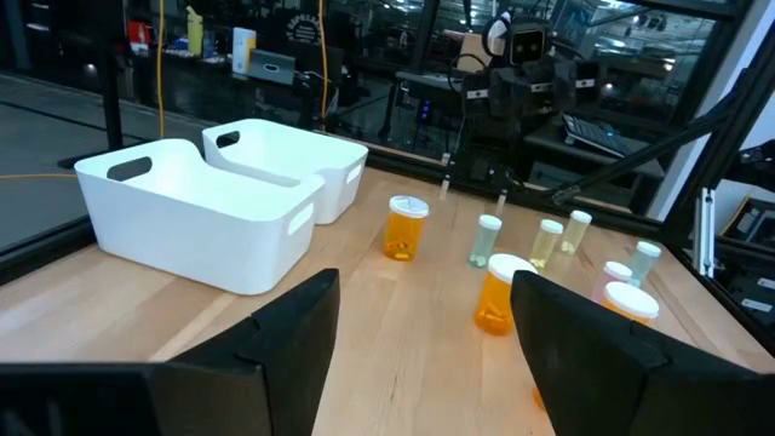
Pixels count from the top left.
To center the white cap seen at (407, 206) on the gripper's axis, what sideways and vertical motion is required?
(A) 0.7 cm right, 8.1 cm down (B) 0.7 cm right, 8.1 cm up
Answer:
A
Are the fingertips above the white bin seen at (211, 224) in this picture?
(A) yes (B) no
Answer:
B
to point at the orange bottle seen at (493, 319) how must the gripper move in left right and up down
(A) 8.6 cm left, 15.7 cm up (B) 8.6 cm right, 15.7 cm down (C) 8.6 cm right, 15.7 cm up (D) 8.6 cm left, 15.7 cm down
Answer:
B
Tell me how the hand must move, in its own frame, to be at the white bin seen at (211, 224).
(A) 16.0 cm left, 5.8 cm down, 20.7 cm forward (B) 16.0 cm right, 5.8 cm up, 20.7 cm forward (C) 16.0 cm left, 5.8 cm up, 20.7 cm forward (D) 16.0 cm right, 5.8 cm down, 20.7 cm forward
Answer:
A
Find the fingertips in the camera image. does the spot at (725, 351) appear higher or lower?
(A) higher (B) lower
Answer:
B
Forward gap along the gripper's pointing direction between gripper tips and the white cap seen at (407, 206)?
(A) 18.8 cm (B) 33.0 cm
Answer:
B
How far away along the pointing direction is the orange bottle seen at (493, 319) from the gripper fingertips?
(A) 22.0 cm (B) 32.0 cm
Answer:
A
